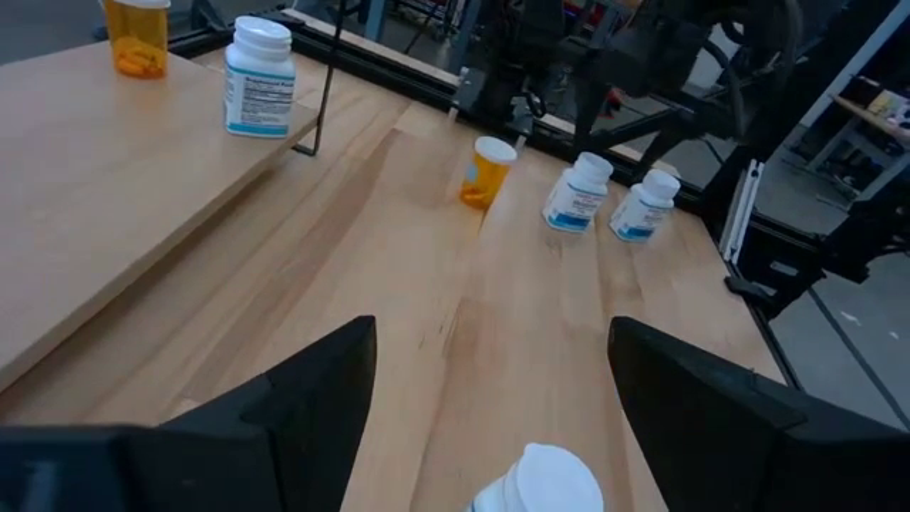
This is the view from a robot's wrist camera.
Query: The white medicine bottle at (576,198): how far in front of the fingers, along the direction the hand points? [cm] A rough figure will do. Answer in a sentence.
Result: The remaining forward travel before the fingers are even with the white medicine bottle at (576,198) is 40 cm.
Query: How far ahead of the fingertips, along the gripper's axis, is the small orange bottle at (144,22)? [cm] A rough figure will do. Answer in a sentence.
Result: The along-axis distance from the fingertips to the small orange bottle at (144,22) works out to 31 cm.
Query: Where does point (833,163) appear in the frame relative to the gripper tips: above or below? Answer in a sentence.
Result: Point (833,163) appears above the gripper tips in the frame.
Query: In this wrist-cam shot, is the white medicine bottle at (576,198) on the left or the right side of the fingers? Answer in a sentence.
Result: The white medicine bottle at (576,198) lies to the gripper's right.
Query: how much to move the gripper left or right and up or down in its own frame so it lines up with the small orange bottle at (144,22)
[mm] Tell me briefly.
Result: You'd move 260 mm left and 110 mm up.
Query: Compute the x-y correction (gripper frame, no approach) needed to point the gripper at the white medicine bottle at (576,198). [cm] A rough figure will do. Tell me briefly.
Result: The gripper should go 12 cm right and 5 cm down.
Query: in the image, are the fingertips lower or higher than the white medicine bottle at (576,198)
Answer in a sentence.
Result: In the image, the fingertips appear lower than the white medicine bottle at (576,198).
